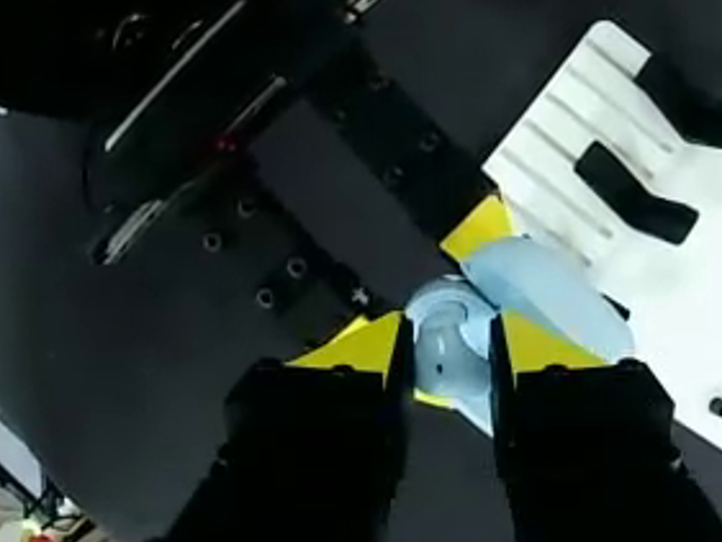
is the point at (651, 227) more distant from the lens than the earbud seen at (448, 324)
Yes.

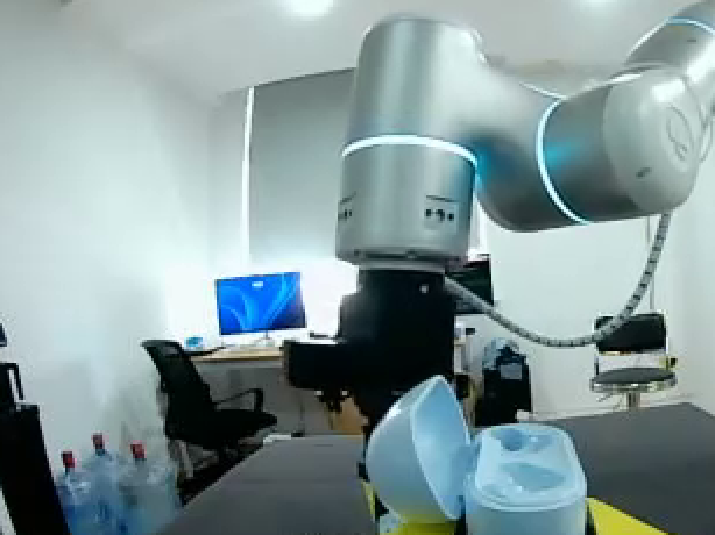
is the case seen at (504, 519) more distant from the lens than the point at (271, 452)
No.

